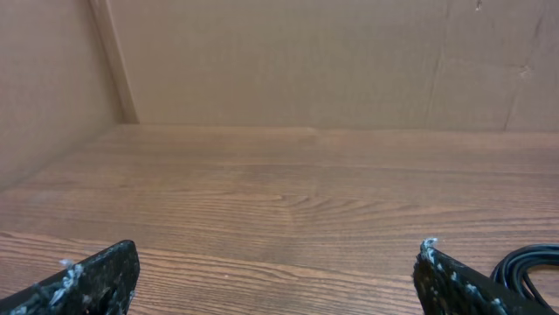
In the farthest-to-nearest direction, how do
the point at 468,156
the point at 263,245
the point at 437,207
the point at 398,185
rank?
the point at 468,156, the point at 398,185, the point at 437,207, the point at 263,245

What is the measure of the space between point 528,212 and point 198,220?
16.52 inches

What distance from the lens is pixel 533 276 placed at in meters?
0.274

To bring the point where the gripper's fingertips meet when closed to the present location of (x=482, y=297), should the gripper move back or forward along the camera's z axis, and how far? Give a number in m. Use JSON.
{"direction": "back", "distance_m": 0.030}

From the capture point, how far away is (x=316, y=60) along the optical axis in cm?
56.4

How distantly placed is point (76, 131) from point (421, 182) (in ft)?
2.286

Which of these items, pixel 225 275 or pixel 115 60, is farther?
pixel 115 60

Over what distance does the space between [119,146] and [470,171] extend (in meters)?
0.665

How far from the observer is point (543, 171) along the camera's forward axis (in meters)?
0.424

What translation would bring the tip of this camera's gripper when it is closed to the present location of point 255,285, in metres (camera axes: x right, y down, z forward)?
(-0.024, 0.095, 0.191)

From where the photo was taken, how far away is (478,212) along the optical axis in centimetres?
35.6

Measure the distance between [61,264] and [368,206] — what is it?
381mm

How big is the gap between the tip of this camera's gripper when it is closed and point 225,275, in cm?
23.1

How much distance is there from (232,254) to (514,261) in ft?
0.950

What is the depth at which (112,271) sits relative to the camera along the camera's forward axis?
81mm

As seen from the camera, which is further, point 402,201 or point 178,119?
point 178,119

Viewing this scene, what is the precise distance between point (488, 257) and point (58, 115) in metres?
0.759

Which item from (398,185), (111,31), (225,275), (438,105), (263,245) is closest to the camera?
(225,275)

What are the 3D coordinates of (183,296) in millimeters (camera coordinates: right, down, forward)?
(-96, 137, 281)

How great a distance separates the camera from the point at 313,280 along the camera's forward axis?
0.287 meters

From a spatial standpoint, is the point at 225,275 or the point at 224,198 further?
the point at 224,198

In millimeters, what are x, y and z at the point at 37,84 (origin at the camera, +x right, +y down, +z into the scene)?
(-465, -140, 537)

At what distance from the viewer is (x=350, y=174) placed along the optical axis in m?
0.451

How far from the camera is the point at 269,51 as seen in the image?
1.881ft

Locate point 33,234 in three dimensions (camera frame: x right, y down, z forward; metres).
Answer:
(-0.332, 0.102, 0.378)

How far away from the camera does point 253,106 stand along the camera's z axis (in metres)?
0.635

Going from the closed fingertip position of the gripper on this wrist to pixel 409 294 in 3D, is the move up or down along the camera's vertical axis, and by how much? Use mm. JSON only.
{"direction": "down", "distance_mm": 95}
